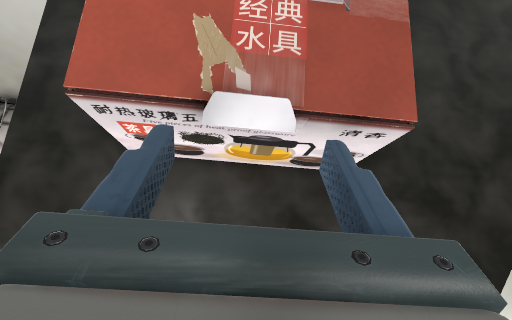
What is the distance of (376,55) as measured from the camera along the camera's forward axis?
0.620ft

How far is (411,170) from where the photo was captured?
306mm

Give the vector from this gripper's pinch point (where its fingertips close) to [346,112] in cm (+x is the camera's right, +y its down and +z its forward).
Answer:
(5.7, -2.2, 1.3)

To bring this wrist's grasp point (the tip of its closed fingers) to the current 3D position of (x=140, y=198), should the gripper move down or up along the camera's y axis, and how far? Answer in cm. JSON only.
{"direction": "down", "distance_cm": 2.0}

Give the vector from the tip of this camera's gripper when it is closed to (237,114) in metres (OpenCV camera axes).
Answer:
(-0.007, -0.019, 0.004)

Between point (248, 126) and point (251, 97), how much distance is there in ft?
0.054

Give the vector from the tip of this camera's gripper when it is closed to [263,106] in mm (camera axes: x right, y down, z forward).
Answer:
(8, -24, 4)

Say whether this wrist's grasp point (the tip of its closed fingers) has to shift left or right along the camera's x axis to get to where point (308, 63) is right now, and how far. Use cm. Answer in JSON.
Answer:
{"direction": "right", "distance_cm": 3.6}

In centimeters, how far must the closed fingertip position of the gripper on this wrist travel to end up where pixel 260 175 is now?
12.9

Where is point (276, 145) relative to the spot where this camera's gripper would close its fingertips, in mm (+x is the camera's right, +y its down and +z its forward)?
(19, -5, 69)

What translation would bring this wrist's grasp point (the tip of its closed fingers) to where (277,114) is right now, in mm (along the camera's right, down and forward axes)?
(16, -20, 5)

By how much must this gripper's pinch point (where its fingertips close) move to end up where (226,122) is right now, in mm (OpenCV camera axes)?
(-13, -15, 6)

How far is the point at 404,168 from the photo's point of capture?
1.002ft

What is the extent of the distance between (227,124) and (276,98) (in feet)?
0.102

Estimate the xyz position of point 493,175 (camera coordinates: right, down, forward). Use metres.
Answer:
(0.248, 0.016, 0.312)

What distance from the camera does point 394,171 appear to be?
0.996ft

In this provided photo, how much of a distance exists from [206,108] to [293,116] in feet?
0.161

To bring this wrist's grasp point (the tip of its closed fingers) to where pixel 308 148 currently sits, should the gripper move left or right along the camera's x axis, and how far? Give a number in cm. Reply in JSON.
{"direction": "right", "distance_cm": 4.5}

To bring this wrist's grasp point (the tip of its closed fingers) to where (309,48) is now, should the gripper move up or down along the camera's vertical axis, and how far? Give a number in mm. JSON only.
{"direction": "up", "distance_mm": 63}

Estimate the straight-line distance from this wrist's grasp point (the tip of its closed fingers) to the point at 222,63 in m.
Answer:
0.056
